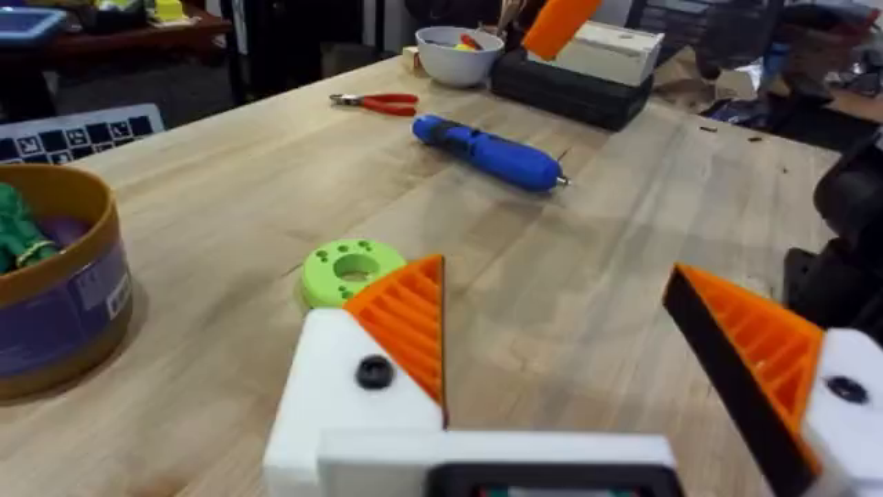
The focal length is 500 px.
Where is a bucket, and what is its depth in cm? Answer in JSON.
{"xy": [55, 276], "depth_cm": 28.2}
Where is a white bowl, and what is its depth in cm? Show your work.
Position in the image: (457, 53)
Edges: (420, 57), (497, 57)
Size in pixels = 497 - 420 = 77 px
True size ≈ 13.0 cm
Distance from the camera = focal length × true size / size in pixels = 500 × 13.0 / 77 = 84.4 cm
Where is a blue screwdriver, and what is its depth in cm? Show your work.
Position in the image: (490, 149)
Edges: (412, 129), (568, 181)
Size in pixels = √((568 - 412)² + (181 - 129)²) = 164 px
True size ≈ 21.3 cm
Distance from the camera = focal length × true size / size in pixels = 500 × 21.3 / 164 = 64.9 cm
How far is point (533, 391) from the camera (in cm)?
35.7
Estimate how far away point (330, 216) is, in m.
0.513
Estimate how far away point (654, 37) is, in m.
0.819
